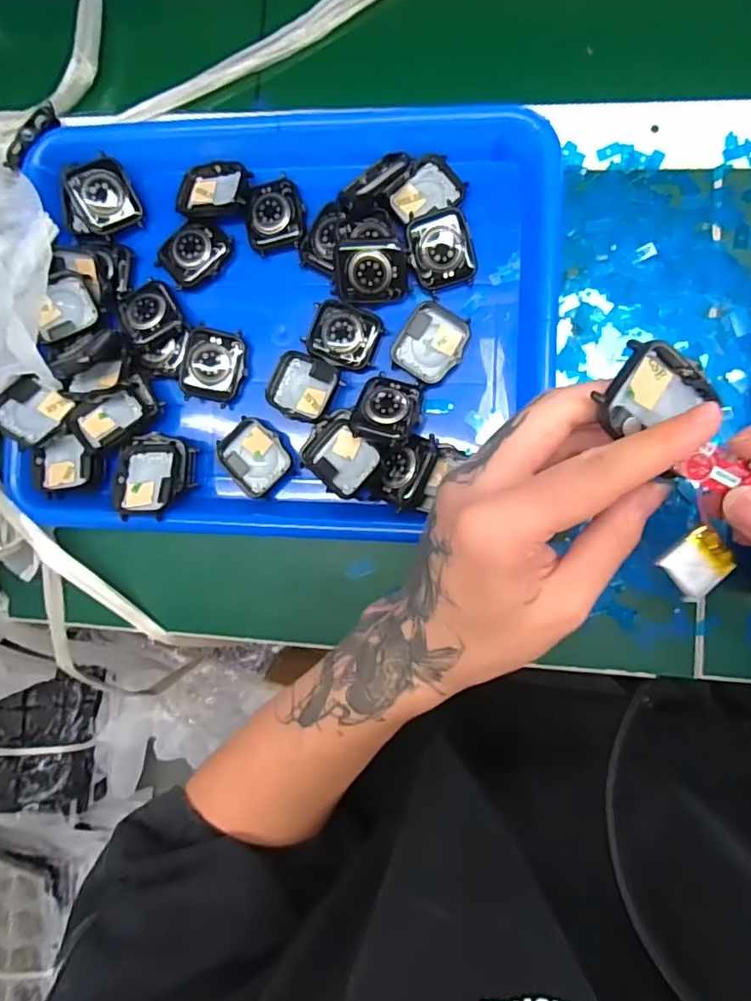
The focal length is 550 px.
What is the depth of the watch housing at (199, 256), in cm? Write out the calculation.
Edge pixels: (171, 278), (220, 229)
True size ~ 4.4 cm
Size in the image = sqrt((220 - 171)**2 + (278 - 229)**2) = 69 px
Depth = focal length * true size / size in the image = 550 * 4.4 / 69 = 35.1 cm
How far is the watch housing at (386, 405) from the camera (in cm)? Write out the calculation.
Edge pixels: (351, 412), (421, 411)
True size ~ 4.1 cm
Size in the image = sqrt((421 - 351)**2 + (412 - 411)**2) = 70 px
Depth = focal length * true size / size in the image = 550 * 4.1 / 70 = 32.2 cm
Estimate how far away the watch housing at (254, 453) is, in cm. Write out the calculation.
Edge pixels: (231, 432), (279, 482)
True size ~ 4.4 cm
Size in the image = sqrt((279 - 231)**2 + (482 - 432)**2) = 69 px
Depth = focal length * true size / size in the image = 550 * 4.4 / 69 = 35.1 cm
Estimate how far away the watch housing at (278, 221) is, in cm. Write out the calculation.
Edge pixels: (275, 180), (275, 251)
True size ~ 4.4 cm
Size in the image = 251 - 180 = 71 px
Depth = focal length * true size / size in the image = 550 * 4.4 / 71 = 34.1 cm
